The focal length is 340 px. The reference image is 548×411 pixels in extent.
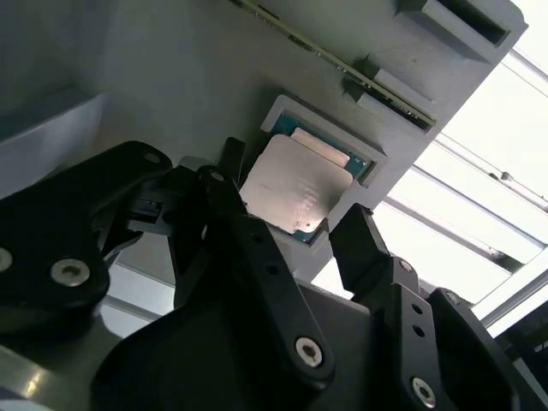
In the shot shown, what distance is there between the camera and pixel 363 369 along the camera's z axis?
0.235ft

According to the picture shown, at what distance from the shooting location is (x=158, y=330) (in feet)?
0.20

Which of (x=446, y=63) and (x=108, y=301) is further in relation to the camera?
(x=108, y=301)

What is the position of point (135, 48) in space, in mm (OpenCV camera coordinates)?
(-58, -66, 143)

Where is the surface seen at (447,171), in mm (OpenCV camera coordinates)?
(91, -17, 175)

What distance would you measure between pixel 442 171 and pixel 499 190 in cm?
3.6

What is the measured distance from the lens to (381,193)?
0.17 m

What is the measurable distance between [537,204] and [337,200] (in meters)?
0.12

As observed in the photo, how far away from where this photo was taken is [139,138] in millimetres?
163

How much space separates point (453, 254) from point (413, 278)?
107 millimetres

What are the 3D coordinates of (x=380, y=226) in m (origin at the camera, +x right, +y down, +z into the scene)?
(0.061, 0.013, 0.191)

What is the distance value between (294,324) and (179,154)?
12.2cm

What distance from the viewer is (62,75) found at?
0.15 m

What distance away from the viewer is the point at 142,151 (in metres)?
0.10

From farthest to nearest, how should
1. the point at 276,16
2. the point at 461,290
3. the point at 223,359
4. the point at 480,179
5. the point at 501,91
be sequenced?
the point at 461,290 → the point at 480,179 → the point at 501,91 → the point at 276,16 → the point at 223,359

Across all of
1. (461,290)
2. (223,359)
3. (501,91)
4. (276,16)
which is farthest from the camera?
(461,290)

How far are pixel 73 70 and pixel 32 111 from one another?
3.7cm

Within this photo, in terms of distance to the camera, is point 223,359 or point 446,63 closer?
point 223,359

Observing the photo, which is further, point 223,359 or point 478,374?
point 478,374

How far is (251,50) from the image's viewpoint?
0.466 feet

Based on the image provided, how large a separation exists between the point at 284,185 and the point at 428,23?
0.09 metres

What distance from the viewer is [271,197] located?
0.16 metres

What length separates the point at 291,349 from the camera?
6.0 cm
